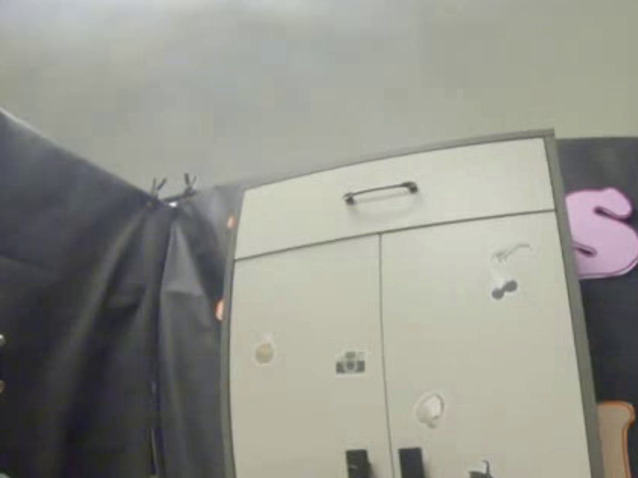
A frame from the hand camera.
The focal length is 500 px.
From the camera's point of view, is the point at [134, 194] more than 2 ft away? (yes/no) yes
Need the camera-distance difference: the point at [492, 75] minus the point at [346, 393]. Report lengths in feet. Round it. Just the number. 5
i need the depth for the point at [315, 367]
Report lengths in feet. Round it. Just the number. 2
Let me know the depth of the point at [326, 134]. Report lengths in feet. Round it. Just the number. 9
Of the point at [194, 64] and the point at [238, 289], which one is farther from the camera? point at [194, 64]
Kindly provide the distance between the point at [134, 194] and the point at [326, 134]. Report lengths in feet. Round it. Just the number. 5
